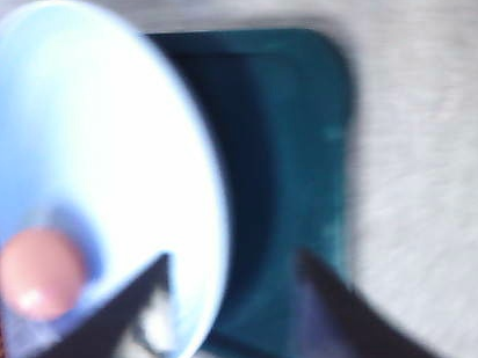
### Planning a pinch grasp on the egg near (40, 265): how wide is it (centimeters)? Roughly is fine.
Probably around 5 cm.

